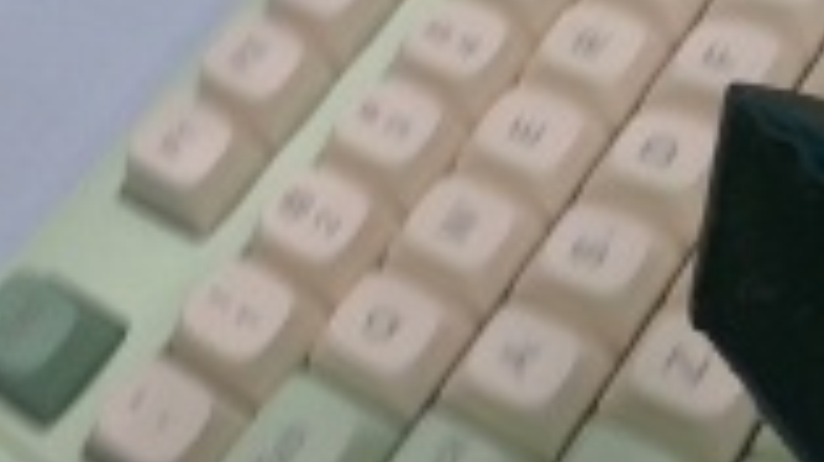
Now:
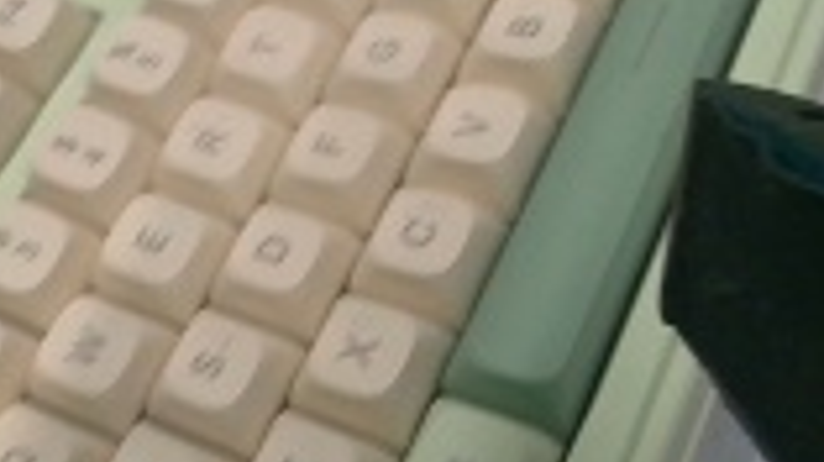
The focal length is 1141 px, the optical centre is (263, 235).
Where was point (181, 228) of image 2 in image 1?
[559, 122]
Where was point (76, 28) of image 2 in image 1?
out of view
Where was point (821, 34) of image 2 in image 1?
out of view
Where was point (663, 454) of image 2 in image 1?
out of view
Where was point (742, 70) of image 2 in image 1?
out of view
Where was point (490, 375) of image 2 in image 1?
out of view
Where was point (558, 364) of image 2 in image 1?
out of view
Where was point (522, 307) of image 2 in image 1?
out of view
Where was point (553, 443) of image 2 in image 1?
out of view
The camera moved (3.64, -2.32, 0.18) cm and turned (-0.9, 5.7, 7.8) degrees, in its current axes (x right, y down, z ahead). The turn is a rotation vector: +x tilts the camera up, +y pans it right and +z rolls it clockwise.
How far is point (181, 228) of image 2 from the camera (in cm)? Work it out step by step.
In image 1: (559, 122)
Lens distortion: small
Corrected for the turn = (559, 122) rotated by (0.9, -5.7, -7.8) degrees = (423, 75)
Parallax in x = 423 - 181 = 242 px
Pixels from centre = 423 - 263 = 160 px
Depth = (focal length × move right - pixels from centre × move ahead) / parallax = (1141 × 3.64 - 160 × 0.18) / 242 = (4153.24 - 28.8) / 242 = 4124.44 / 242 = 17.0 cm
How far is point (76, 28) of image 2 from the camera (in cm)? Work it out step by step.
In image 1: out of view, so can't triangulate
Depth ≈ 19.8 cm
